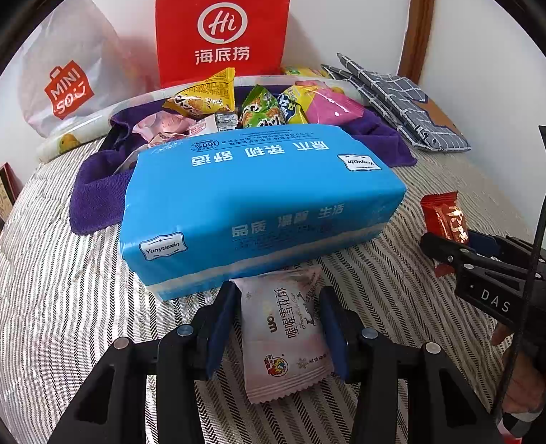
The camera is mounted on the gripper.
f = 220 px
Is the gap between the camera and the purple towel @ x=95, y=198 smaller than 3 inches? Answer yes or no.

No

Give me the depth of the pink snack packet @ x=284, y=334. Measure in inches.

3.7 inches

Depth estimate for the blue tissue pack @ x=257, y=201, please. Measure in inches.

3.6 inches

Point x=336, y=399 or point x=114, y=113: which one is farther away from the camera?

Point x=114, y=113

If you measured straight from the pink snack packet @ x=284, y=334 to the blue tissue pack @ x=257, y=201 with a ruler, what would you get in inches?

2.4 inches

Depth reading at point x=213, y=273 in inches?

4.2 inches

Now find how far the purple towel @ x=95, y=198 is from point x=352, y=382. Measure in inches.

7.7 inches

